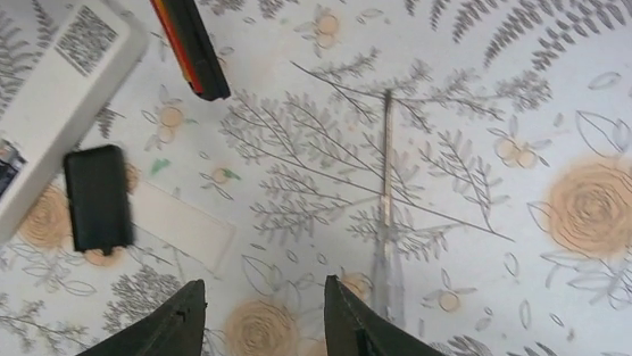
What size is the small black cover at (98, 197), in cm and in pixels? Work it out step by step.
Actual size ≈ 5.8 cm
Endpoints: (92, 149), (105, 253)
Size in the image = √((105 − 92)² + (253 − 149)²) = 105 px
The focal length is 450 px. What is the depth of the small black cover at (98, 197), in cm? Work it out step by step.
Depth = focal length × actual size ÷ size in the image = 450 × 5.8 ÷ 105 = 24.9 cm
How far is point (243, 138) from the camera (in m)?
0.235
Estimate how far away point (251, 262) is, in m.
0.237
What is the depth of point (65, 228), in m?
0.261
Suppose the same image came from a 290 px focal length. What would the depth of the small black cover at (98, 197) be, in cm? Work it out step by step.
Depth = focal length × actual size ÷ size in the image = 290 × 5.8 ÷ 105 = 16.0 cm
